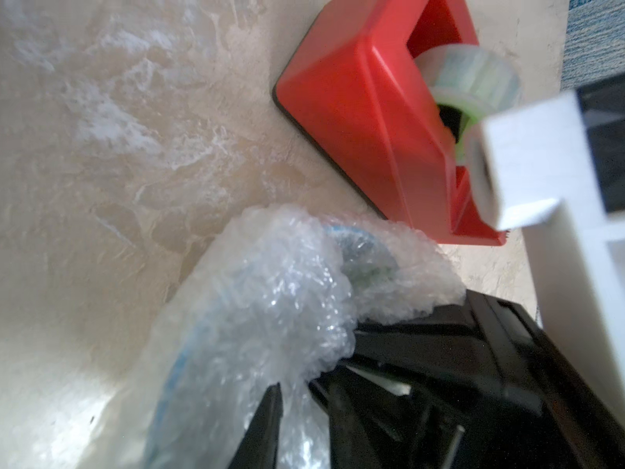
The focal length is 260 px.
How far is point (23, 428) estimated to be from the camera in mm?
97

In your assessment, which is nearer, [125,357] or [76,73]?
[76,73]

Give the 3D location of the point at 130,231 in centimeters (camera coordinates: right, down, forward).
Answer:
(-7.3, -0.1, 10.4)

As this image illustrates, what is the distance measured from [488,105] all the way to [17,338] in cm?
18.9

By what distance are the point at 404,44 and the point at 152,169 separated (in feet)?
0.342

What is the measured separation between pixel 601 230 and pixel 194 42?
143mm

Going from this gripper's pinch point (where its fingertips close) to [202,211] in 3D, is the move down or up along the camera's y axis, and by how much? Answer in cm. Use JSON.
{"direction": "up", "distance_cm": 5.8}

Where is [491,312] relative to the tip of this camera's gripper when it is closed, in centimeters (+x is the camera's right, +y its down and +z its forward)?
(7.7, -1.7, 1.6)

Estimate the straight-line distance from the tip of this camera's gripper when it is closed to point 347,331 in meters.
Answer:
0.021

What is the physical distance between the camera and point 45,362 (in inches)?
3.82

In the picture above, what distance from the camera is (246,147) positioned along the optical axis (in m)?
0.123

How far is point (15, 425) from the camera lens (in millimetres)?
96

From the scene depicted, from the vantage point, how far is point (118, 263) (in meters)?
0.104

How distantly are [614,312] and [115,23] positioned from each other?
6.68 inches

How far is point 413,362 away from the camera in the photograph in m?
0.093

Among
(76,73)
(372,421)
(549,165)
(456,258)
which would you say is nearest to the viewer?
(549,165)

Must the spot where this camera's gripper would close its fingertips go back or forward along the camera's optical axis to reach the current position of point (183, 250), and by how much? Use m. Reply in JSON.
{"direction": "forward", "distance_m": 0.020}

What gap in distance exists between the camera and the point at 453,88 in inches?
3.95

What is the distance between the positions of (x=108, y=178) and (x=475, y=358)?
0.143 meters

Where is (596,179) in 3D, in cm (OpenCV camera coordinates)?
(6.7, -1.2, 6.2)

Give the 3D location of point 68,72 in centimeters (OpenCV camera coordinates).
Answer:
(-8.2, -5.1, 8.6)

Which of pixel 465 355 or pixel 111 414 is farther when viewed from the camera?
pixel 111 414

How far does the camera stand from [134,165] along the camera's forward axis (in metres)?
0.101

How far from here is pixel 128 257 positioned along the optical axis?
0.346 ft

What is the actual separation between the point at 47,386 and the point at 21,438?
1.9cm

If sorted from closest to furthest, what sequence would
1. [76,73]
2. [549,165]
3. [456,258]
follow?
[549,165], [76,73], [456,258]

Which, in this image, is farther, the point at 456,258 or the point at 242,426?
the point at 456,258
